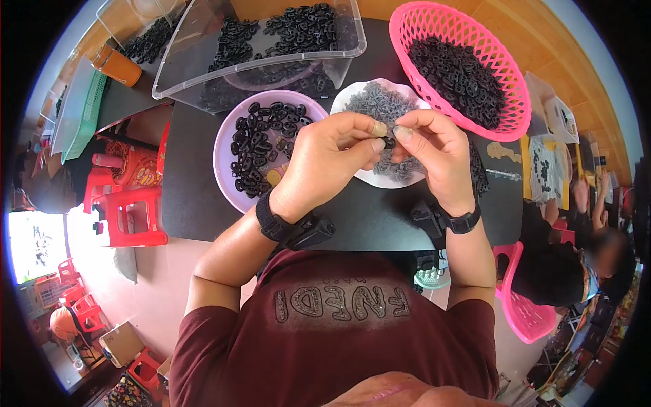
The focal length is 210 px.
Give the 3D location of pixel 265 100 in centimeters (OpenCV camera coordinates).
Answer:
(-9.4, -15.8, 26.3)

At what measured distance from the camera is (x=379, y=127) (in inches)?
7.98

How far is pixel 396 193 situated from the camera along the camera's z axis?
0.308 meters

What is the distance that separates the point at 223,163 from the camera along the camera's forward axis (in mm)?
284

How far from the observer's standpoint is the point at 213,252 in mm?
256

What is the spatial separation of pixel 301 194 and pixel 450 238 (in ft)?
0.765

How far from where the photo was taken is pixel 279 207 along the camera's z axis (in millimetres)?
214

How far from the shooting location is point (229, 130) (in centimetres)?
27.3

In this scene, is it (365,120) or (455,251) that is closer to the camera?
(365,120)

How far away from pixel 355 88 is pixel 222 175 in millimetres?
249

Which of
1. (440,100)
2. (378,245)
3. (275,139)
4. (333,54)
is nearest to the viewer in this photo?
(333,54)

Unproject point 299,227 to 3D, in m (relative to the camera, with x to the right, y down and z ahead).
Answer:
(-0.036, 0.022, 0.246)

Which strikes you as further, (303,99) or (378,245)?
(378,245)

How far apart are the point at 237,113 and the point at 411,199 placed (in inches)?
11.71

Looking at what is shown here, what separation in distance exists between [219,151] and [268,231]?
15.9 cm

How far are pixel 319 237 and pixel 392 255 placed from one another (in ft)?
0.760

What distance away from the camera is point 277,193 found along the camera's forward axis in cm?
21.6

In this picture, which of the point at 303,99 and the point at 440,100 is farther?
the point at 303,99

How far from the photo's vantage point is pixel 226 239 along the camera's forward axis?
250 mm

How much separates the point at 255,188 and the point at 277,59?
0.632 feet

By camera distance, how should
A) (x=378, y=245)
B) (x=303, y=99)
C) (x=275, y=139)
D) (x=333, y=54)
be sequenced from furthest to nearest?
(x=378, y=245)
(x=275, y=139)
(x=303, y=99)
(x=333, y=54)

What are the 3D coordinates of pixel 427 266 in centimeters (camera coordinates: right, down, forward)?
(34.5, 20.2, 66.2)

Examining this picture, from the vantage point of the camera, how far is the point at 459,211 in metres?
0.214
